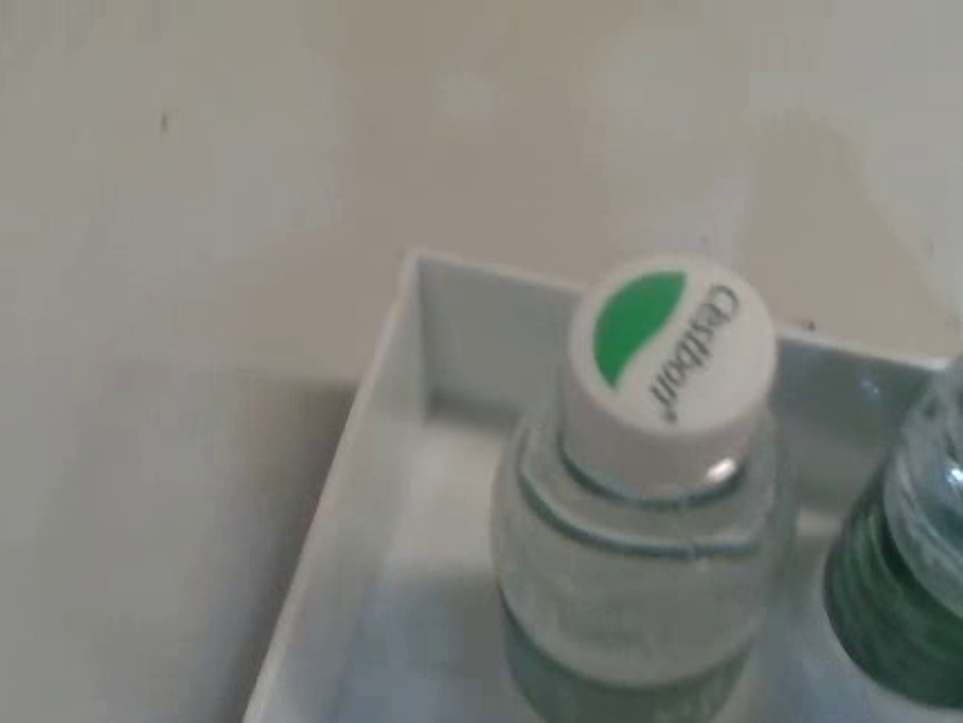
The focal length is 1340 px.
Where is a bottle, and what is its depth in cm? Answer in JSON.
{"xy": [643, 496], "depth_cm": 21.5}
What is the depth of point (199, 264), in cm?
43.8
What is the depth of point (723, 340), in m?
0.20
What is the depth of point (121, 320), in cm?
43.2
